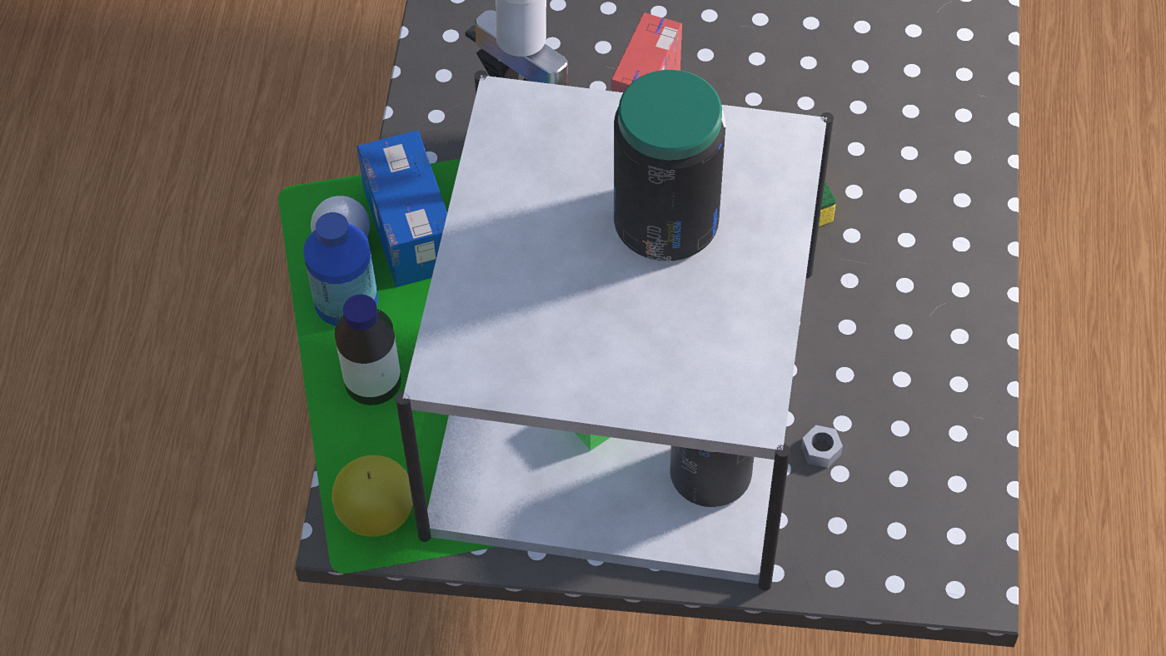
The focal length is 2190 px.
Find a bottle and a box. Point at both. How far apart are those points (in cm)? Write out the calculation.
Bottle: pixel (367, 351), depth ≈ 196.1 cm
Box: pixel (404, 204), depth ≈ 207.2 cm
Offset across the image ≈ 14.0 cm
Depth offset = 207.2 - 196.1 = 11.1 cm
Distance = √(offset across the image² + depth offset²) = √(14.0² + 11.1²) = 17.9 cm
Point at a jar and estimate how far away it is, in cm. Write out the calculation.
Position in the image: (668, 165)
Edge pixels: (614, 165), (722, 165)
Span in the image = 722 - 614 = 108 px
Actual span ≈ 8.6 cm
Depth = focal length × actual span / span in the image = 2190 × 8.6 / 108 = 174.4 cm
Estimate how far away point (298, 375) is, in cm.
293.4
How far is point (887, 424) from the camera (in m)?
2.019
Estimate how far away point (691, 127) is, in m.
1.706
